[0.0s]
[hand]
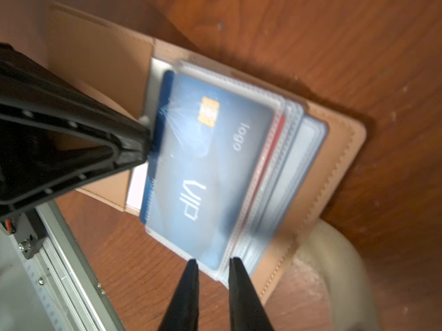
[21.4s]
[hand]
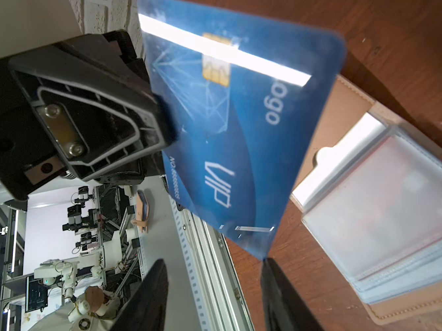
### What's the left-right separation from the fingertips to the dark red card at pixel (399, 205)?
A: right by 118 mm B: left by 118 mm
A

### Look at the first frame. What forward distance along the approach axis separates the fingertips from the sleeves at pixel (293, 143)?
16 mm

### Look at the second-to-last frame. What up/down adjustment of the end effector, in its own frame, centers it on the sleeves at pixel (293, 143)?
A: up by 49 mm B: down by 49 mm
A

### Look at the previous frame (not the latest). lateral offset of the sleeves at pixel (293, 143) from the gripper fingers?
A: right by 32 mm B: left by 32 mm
A

